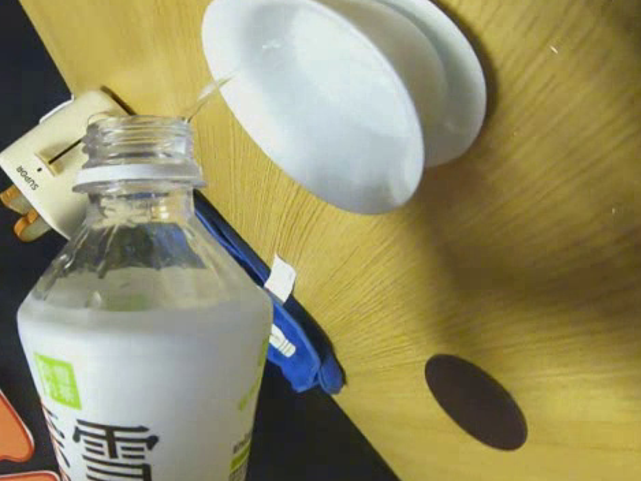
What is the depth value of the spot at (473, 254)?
7.7 inches or so.
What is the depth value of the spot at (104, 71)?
15.2 inches or so.
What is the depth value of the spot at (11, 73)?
20.8 inches or so.
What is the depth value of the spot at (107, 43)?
12.8 inches or so.
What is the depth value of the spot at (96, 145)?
3.3 inches or so.
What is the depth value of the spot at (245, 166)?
12.5 inches or so.
